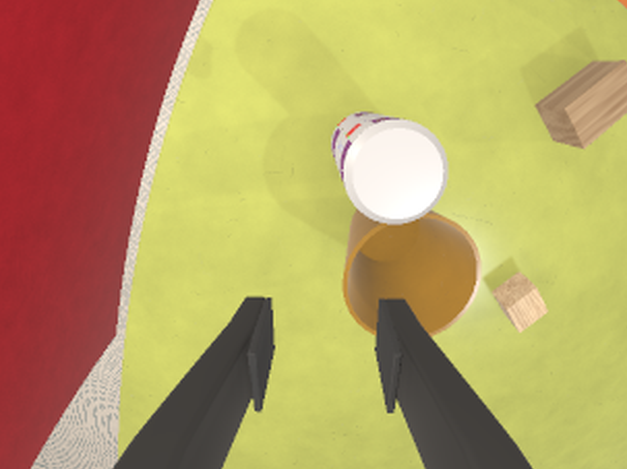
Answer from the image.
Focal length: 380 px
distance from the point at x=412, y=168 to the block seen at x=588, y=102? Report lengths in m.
0.198

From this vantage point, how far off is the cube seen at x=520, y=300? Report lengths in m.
0.315

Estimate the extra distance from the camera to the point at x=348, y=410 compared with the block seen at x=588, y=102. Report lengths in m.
0.162

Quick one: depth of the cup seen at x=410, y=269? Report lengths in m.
0.314

